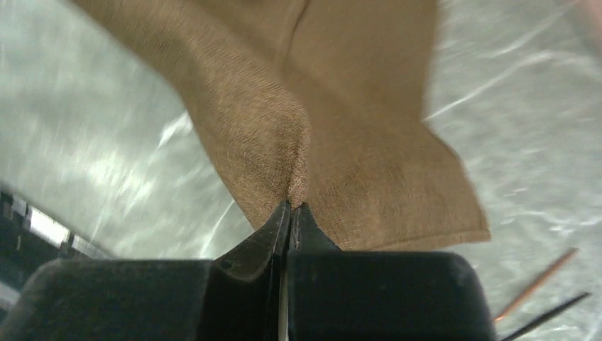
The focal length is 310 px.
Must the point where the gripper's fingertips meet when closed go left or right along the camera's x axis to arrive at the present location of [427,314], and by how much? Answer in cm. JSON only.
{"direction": "right", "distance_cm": 1.7}

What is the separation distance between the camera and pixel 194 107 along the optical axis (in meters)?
0.205

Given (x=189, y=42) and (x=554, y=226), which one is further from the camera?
(x=554, y=226)

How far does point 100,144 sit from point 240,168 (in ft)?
0.467

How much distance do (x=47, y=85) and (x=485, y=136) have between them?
1.333 ft

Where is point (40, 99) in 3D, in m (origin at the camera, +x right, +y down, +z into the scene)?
(-0.206, -0.054, 0.236)

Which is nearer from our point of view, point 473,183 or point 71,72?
point 71,72

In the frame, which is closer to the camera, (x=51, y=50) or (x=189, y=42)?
(x=189, y=42)

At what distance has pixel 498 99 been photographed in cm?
32.8

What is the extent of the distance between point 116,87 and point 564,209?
0.495 meters

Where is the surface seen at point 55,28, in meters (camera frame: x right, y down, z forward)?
(-0.191, -0.106, 0.231)

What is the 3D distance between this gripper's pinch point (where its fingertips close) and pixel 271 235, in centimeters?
5.3

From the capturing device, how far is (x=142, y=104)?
25.2 centimetres

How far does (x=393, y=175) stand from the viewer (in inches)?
11.34

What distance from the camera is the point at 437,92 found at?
310mm

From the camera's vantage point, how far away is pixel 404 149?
0.298 metres

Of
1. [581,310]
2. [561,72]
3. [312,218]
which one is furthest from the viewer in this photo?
[581,310]

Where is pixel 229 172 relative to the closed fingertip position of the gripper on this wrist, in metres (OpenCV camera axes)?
(-0.042, -0.016, 0.042)

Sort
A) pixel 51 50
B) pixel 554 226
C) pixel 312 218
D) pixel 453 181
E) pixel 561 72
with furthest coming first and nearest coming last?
pixel 554 226, pixel 561 72, pixel 453 181, pixel 51 50, pixel 312 218

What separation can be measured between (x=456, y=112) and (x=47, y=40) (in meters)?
0.364

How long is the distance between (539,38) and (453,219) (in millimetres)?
218

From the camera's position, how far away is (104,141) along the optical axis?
0.819 ft

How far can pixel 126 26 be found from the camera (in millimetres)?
208

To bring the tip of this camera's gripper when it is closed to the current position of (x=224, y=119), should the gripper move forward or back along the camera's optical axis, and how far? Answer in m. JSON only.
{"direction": "forward", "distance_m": 0.047}

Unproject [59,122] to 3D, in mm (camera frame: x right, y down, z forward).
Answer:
(-195, -37, 241)

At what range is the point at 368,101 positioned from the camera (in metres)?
0.295
